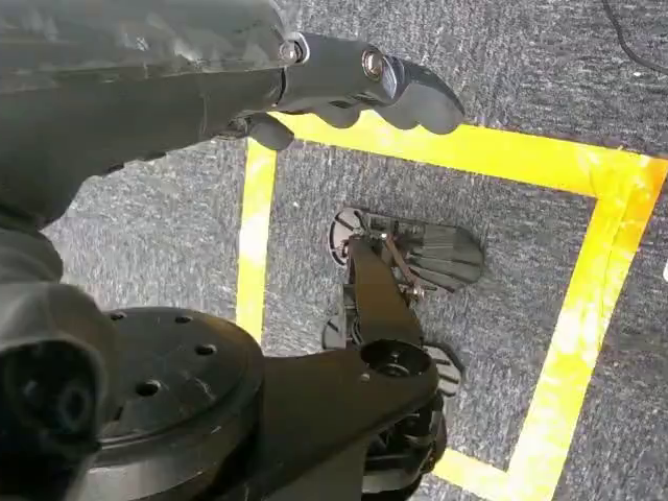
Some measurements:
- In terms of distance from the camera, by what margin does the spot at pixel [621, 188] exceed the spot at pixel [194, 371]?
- About 36.0 cm
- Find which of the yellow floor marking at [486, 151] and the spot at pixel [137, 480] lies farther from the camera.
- The yellow floor marking at [486, 151]
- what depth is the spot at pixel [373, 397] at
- About 26.4 cm
